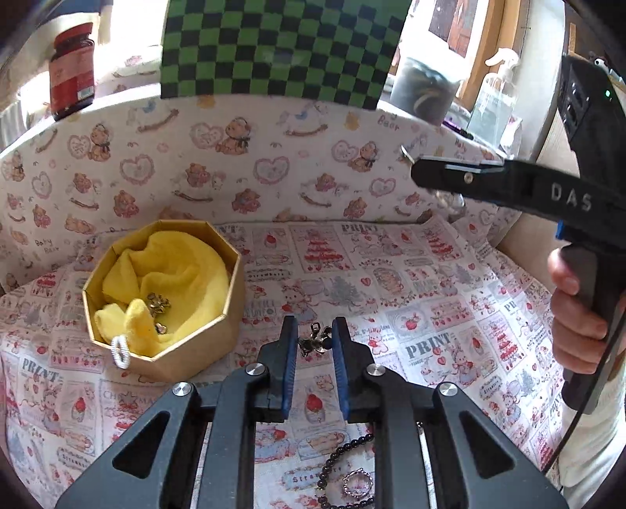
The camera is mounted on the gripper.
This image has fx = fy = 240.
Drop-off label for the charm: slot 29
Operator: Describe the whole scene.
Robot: Two dark gripper jaws hold a small metallic piece over a surface covered in pink and white cartoon-print fabric. A gold box with a yellow cloth and a small piece of jewelry sits to the left, and a beaded strand lies below the jaws. On the right a hand holds a black device, with a green checkered item, a red-labelled jar and a spray bottle in the back.
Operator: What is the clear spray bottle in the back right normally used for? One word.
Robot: Spraying
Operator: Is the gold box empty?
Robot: No, it has things inside
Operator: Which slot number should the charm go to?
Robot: Slot 29
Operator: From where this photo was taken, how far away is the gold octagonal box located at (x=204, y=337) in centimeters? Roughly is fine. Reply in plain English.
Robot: 12 cm, roughly.
